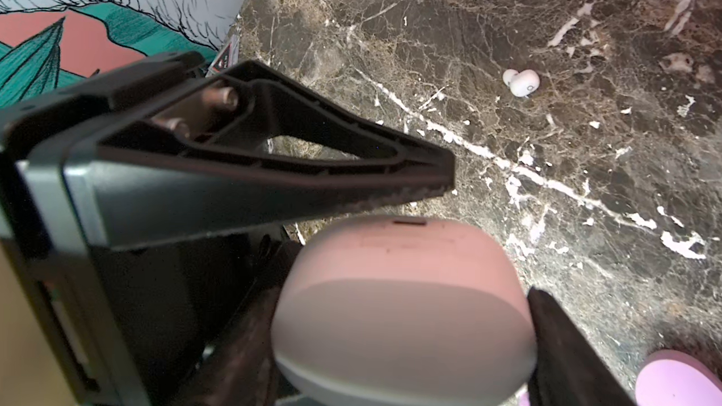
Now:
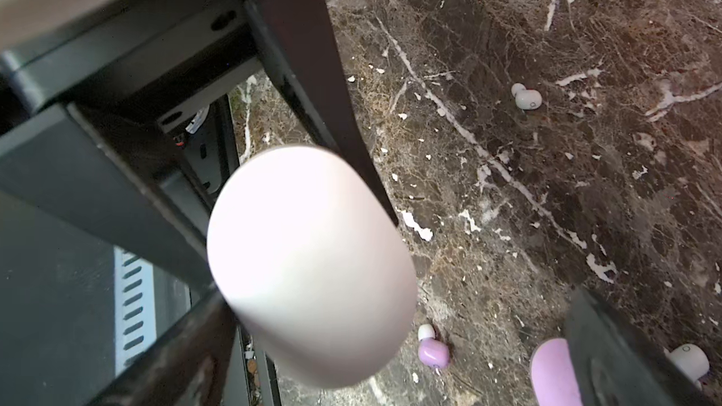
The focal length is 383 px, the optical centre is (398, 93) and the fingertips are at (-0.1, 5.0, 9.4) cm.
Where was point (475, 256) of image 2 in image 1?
[539, 283]
